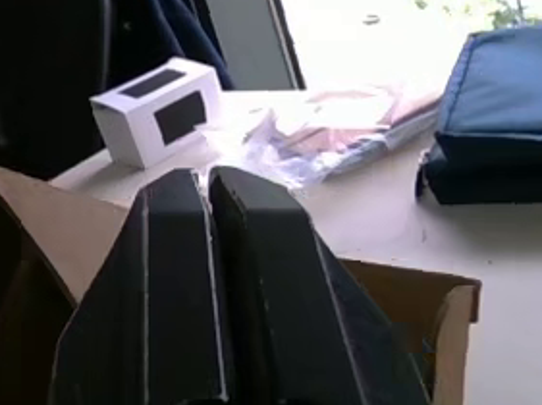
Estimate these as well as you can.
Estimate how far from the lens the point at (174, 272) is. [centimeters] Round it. 7 cm
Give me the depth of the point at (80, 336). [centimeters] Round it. 7 cm
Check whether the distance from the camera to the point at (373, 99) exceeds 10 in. yes
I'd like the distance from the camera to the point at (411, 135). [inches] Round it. 25 in
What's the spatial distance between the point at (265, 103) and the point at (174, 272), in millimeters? 746 mm
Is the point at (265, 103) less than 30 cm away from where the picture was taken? no
